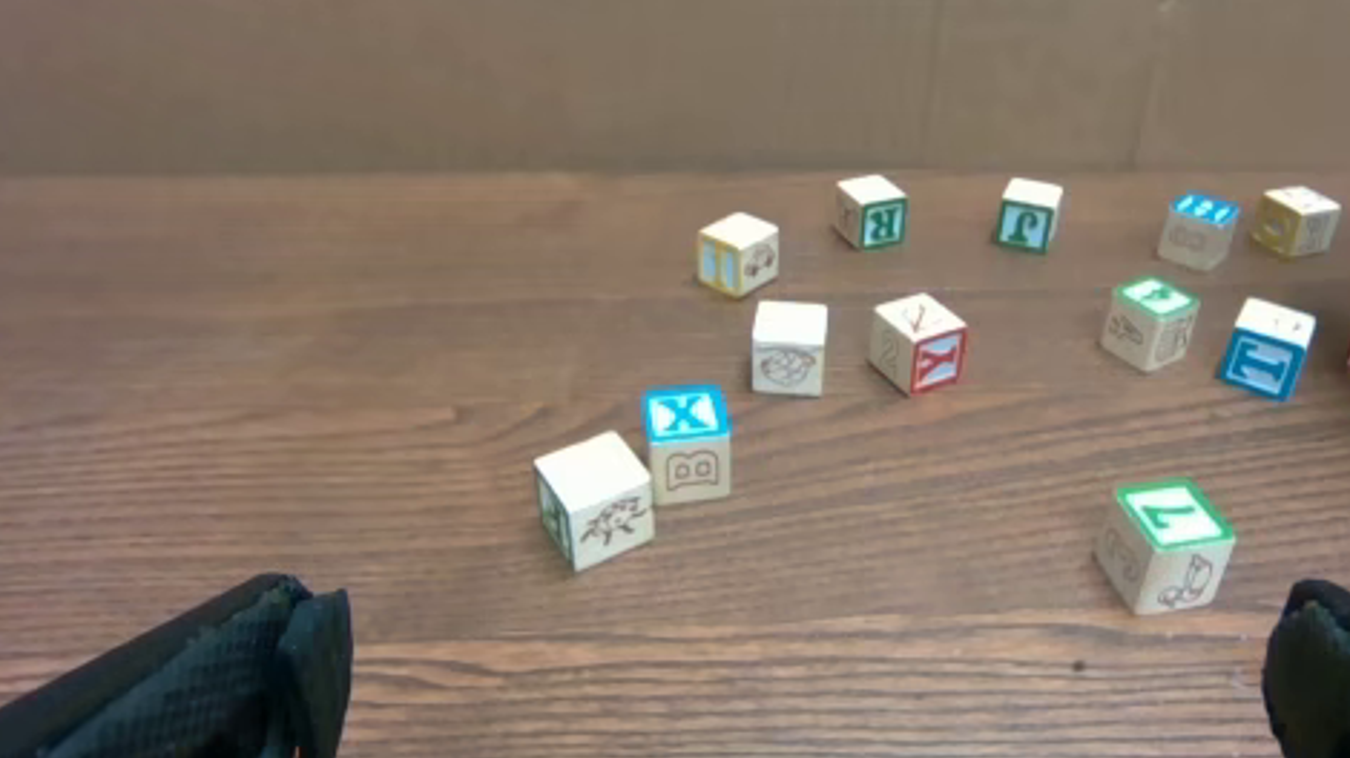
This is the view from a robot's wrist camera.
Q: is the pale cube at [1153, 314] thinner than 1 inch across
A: No
